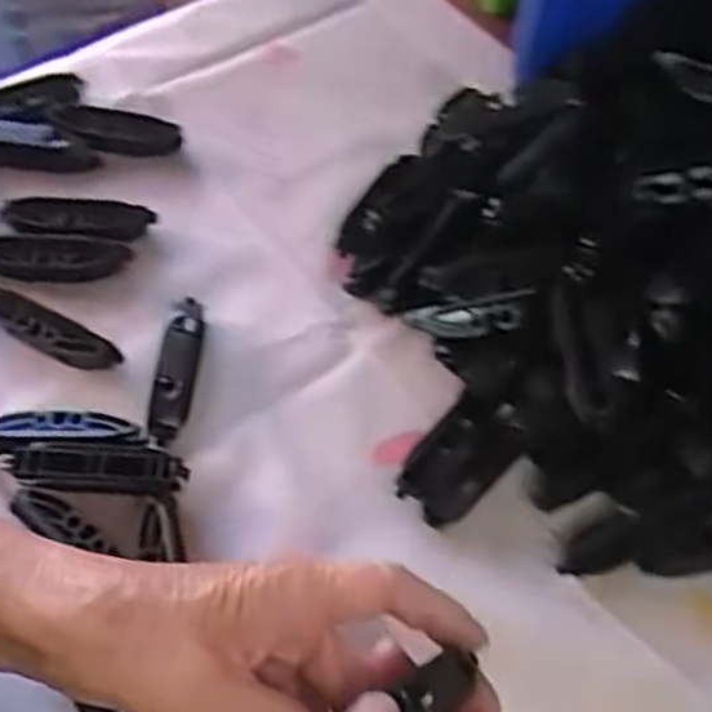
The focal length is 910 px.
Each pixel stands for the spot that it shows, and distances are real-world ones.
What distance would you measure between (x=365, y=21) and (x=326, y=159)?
0.133 meters

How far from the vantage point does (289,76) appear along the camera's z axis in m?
0.597

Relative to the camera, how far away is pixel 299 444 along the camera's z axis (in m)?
0.441

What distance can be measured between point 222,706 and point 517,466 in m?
0.201

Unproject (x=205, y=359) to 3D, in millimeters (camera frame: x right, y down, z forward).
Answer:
(-75, 2, 461)

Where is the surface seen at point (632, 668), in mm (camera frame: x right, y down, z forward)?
(123, 138, 388)

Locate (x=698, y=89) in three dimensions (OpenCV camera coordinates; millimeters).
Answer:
(188, -145, 503)

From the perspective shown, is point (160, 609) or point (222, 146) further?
point (222, 146)

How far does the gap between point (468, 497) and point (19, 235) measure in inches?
10.84

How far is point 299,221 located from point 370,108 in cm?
11.0

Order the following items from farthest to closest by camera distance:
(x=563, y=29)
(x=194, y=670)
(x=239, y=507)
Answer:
(x=563, y=29)
(x=239, y=507)
(x=194, y=670)

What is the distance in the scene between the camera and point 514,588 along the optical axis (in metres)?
0.409

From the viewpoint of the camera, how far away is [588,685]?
38.5cm

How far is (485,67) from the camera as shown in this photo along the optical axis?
58.2cm

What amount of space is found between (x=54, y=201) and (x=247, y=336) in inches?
5.17

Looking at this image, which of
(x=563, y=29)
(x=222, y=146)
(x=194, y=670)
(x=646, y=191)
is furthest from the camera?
(x=563, y=29)

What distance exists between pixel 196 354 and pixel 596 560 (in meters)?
0.219

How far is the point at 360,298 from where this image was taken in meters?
0.494

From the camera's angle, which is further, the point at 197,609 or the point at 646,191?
the point at 646,191

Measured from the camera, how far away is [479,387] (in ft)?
1.467

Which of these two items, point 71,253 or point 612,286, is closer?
point 612,286

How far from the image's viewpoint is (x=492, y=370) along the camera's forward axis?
17.42 inches

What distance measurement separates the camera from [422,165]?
522mm
